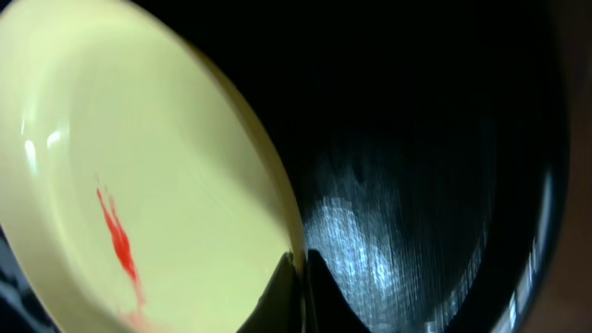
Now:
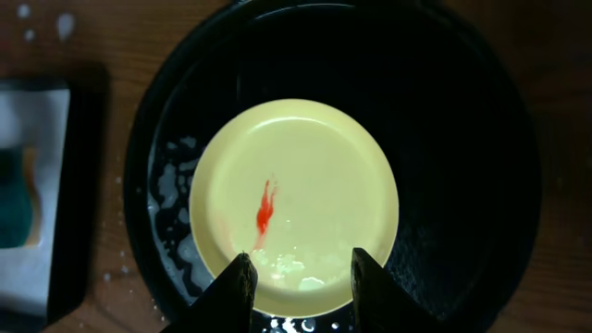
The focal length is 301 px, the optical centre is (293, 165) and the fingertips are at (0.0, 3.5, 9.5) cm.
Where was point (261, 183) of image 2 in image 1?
[93, 197]
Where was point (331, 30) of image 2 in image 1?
out of view
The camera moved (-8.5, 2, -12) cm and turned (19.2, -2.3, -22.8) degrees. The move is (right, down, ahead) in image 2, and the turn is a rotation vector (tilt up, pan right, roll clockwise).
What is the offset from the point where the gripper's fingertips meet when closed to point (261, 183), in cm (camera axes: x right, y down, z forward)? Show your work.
Match in image 1: (93, 197)
Lens distortion: small
Corrected for the turn = (93, 197) rotated by (-19.2, 2.3, 22.8) degrees = (84, 218)
Parallax in x = 84 - 261 = -177 px
Pixels from centre = 84 - 293 = -209 px
Depth = (focal length × move right - pixels from centre × move ahead) / parallax = (301 × (-8.5) - (-209) × (-12)) / (-177) = (-2558.5 - 2508) / (-177) = -5066.5 / (-177) = 28.6 cm
Right of the camera = (x - centre x) × depth / focal length = (261 - 293) × 28.6 / 301 = -3.0 cm
Down from the camera = (y - centre y) × depth / focal length = (183 - 165) × 28.6 / 301 = 1.7 cm
From the fingertips = (right, down, depth) - fingertips = (-3.0, 1.7, 28.6) - (0.0, 3.5, 9.5) = (-3.0, -1.8, 19.1) cm
Is that point where the fingertips would close? no
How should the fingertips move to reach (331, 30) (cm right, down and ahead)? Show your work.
Match in image 1: out of view, so can't triangulate
Depth ≈ 27.6 cm
Right of the camera = (x - centre x) × depth / focal length = (331 - 293) × 27.6 / 301 = 3.5 cm
Down from the camera = (y - centre y) × depth / focal length = (30 - 165) × 27.6 / 301 = -12.4 cm
From the fingertips = (right, down, depth) - fingertips = (3.5, -12.4, 27.6) - (0.0, 3.5, 9.5) = (3.5, -15.9, 18.1) cm
Is that point where the fingertips would close? no
